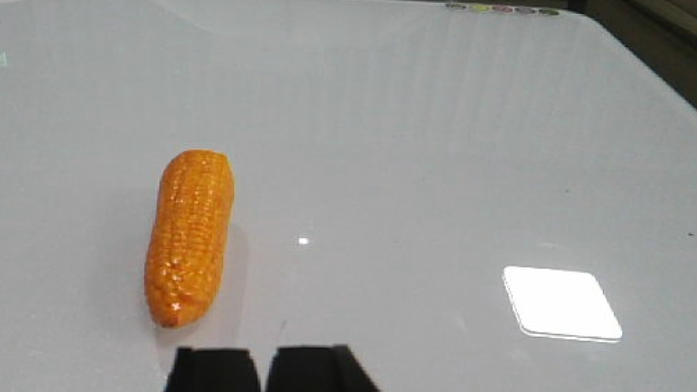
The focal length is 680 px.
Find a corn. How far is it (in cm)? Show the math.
Pixel: (189, 243)
Edge pixels: (152, 233), (225, 244)
Size in the image = √((225 - 152)² + (244 - 233)²) = 74 px
Real size ≈ 3.8 cm
Distance = focal length × real size / size in the image = 680 × 3.8 / 74 = 34.9 cm
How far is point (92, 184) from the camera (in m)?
0.45
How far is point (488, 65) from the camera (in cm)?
68.3
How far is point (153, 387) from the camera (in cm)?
31.1
